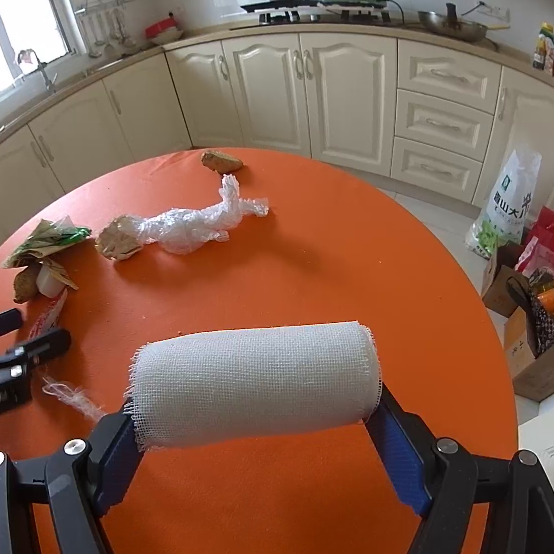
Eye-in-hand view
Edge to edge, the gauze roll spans 36 mm.
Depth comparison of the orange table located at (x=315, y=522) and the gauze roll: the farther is the orange table.
